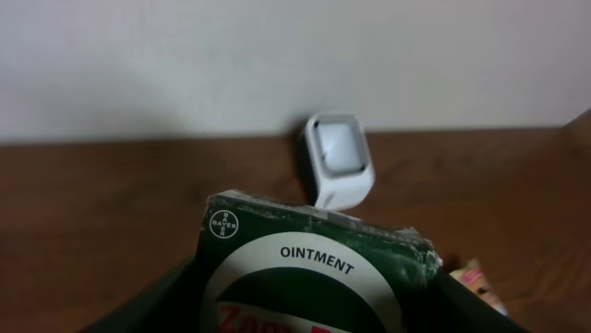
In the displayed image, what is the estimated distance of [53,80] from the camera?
1.046 feet

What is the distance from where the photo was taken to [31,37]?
0.279 m

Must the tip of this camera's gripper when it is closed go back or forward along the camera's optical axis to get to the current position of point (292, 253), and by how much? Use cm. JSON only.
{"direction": "back", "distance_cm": 2.1}

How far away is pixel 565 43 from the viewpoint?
0.526 metres

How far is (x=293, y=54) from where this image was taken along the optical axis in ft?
1.241

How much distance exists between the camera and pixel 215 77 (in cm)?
37.5

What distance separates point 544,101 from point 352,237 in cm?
84.4

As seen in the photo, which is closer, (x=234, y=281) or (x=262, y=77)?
(x=234, y=281)

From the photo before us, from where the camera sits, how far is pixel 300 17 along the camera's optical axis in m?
0.338

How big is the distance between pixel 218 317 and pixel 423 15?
42.9 cm

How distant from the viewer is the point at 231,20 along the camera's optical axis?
0.318 metres

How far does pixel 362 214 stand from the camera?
46.6 centimetres

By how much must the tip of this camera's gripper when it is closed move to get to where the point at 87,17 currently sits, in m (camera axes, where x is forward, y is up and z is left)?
(0.182, 0.174, 0.196)

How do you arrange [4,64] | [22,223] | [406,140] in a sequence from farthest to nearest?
1. [406,140]
2. [22,223]
3. [4,64]

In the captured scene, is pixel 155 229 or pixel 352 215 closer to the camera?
pixel 155 229

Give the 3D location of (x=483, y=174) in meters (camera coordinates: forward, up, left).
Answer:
(0.622, -0.015, -0.388)

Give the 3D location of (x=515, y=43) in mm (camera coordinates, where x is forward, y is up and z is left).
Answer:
(484, 202, -356)

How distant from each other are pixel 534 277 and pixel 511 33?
404 mm

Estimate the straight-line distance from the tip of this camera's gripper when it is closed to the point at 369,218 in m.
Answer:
0.389

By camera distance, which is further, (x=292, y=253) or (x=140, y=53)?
(x=140, y=53)

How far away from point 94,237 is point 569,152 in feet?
3.534

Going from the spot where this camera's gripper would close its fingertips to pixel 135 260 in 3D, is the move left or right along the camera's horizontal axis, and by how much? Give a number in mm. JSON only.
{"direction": "left", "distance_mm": 180}

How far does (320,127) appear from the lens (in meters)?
0.420

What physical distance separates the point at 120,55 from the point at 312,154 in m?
0.248

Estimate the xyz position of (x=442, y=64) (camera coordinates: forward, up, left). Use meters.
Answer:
(0.477, 0.164, -0.232)

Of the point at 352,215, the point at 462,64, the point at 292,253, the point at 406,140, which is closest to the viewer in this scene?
the point at 292,253

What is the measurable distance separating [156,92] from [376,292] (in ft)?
1.224
